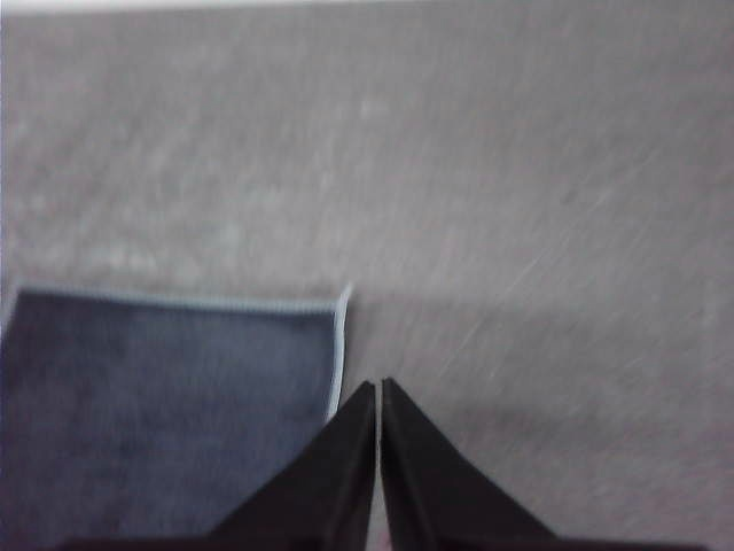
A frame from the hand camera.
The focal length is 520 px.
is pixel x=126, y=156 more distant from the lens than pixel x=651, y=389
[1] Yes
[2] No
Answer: [1]
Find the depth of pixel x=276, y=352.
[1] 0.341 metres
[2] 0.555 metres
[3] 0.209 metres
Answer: [1]
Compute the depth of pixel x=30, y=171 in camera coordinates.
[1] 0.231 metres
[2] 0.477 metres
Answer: [2]
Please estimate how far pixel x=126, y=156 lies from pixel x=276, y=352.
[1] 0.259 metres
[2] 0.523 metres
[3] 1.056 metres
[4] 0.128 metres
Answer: [1]
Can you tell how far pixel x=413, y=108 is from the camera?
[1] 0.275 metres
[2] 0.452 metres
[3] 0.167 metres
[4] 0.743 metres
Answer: [2]
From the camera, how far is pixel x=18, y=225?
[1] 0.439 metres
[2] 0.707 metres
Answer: [1]
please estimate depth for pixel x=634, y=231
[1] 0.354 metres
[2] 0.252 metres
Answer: [1]
